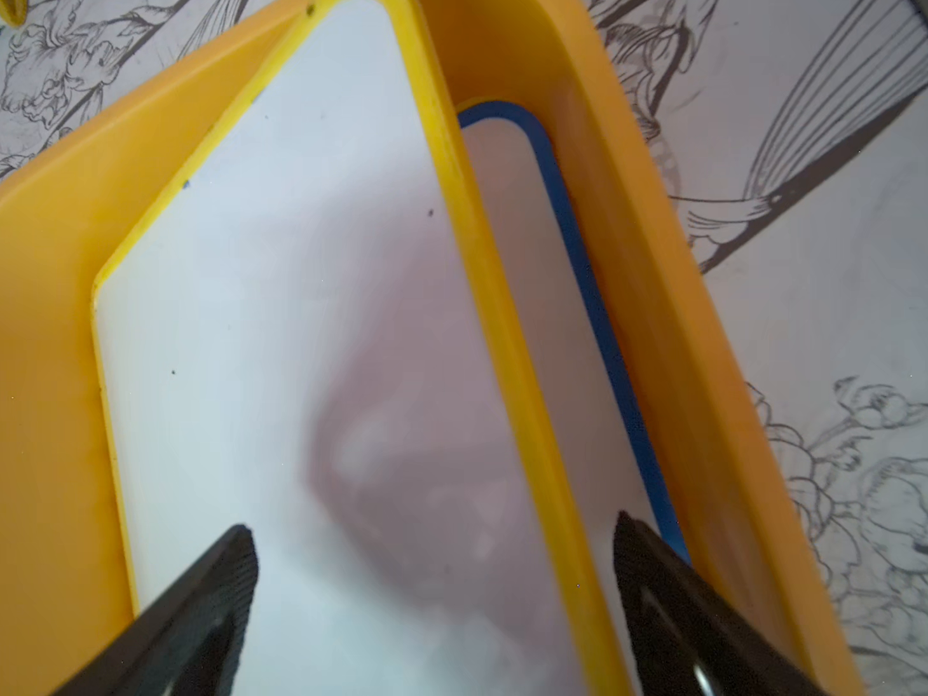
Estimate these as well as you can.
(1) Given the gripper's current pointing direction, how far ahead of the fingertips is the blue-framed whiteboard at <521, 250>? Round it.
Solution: 0.07 metres
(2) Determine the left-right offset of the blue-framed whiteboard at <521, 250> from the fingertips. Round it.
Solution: Right 0.03 metres
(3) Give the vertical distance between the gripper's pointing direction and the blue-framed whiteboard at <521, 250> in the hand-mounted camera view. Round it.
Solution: Up 0.04 metres
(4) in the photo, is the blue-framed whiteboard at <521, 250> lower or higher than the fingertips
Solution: Higher
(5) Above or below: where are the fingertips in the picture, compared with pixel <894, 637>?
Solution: Above
